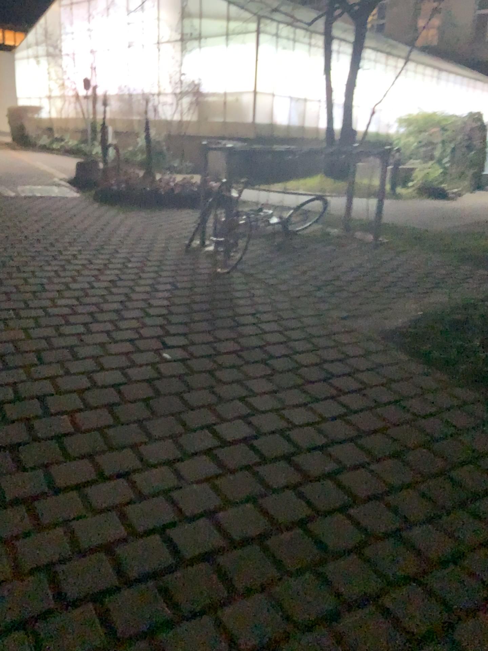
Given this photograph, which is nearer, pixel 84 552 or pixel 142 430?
pixel 84 552

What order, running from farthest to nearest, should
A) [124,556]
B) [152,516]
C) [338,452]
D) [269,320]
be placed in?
[269,320], [338,452], [152,516], [124,556]

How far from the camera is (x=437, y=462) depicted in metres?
2.55

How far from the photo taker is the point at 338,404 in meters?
3.05

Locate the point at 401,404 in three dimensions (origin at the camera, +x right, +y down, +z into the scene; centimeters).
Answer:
(90, 49, 308)

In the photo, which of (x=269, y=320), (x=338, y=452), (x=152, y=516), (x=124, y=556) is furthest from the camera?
(x=269, y=320)

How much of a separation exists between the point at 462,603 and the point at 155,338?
252 cm

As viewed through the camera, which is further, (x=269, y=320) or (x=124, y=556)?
(x=269, y=320)

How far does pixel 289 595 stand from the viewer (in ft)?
5.78

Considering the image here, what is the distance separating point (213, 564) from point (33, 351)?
2.04 metres

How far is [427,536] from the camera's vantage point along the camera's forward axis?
81.8 inches

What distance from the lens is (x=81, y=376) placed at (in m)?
3.13

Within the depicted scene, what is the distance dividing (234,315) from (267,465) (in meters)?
2.02

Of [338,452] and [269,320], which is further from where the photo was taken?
[269,320]

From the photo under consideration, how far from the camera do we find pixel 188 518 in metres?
2.07

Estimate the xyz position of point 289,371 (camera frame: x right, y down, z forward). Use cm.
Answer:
(30, 33, 344)

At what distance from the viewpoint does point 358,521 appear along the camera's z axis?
2.13m

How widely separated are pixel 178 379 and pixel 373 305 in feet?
6.98

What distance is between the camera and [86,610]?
5.40 ft

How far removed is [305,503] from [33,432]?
1.31 meters

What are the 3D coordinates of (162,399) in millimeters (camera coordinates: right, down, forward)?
(-442, 445, 2992)

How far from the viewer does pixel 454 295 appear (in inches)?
188

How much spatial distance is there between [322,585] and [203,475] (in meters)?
0.72
